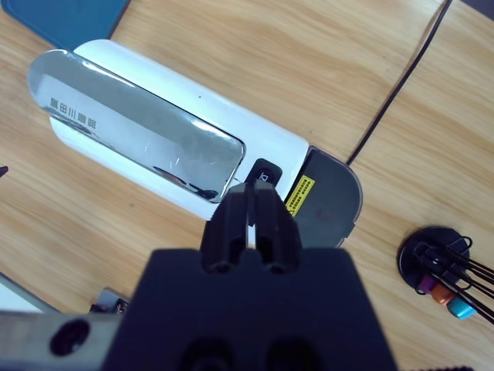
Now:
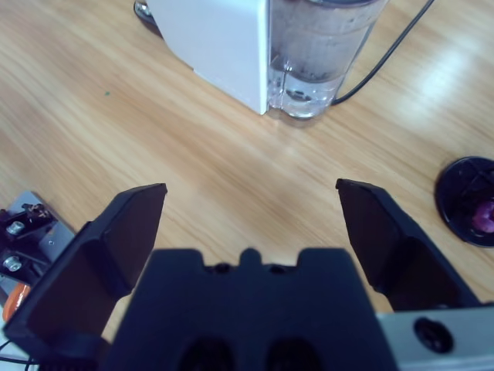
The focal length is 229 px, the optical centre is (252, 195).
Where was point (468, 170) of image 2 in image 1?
[423, 240]
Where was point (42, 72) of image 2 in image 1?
[67, 190]
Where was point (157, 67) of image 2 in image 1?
hidden
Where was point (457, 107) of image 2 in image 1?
[423, 181]
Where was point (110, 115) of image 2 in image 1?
[141, 224]
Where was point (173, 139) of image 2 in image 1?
[195, 237]
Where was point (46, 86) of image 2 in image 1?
[77, 203]
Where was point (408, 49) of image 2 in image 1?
[383, 127]
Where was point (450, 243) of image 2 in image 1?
[406, 289]
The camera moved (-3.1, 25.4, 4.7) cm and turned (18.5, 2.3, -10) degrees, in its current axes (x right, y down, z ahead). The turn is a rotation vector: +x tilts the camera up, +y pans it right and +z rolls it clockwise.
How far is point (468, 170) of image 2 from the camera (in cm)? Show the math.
In image 1: (423, 240)
Lens distortion: small
Corrected for the turn = (423, 240) rotated by (-18.5, -2.3, 10) degrees = (415, 356)
Parallax in y = 356 - 170 = 186 px
Pixels from centre = 356 - 195 = 161 px
Depth = (focal length × move down - pixels from centre × move ahead) / parallax = (229 × 25.4 - 161 × 4.7) / 186 = (5816.6 - 756.7) / 186 = 5059.9 / 186 = 27.2 cm
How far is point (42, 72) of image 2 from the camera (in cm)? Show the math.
In image 1: (67, 190)
Lens distortion: too large to triangulate
Depth ≈ 34.6 cm
